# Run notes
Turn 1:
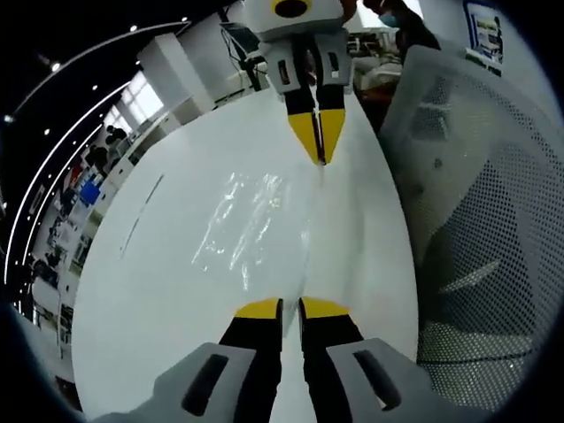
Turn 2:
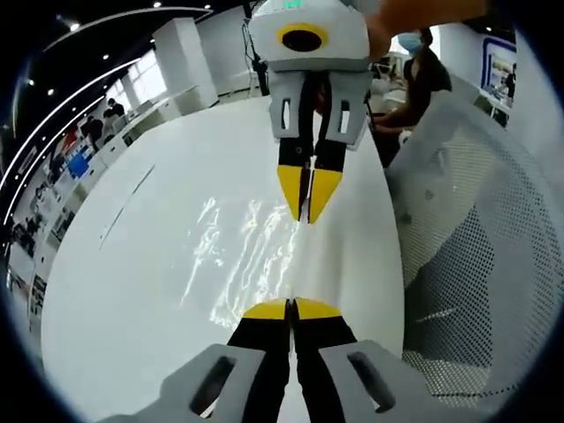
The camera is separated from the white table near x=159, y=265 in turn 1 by 27.5 cm.
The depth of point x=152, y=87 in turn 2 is 308.2 cm.
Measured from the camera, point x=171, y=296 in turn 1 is 22.6 cm away.
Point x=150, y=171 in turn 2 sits 45.4 cm from the camera.
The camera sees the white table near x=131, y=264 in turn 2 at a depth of 24.4 cm.
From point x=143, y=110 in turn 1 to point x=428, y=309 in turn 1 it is 577.4 cm.
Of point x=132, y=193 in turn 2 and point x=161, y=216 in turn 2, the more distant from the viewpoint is point x=132, y=193 in turn 2.
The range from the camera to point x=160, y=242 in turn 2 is 26.6 cm.
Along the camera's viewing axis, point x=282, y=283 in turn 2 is 19.3 cm out.
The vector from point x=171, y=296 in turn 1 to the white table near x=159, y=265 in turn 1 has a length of 8.0 cm.
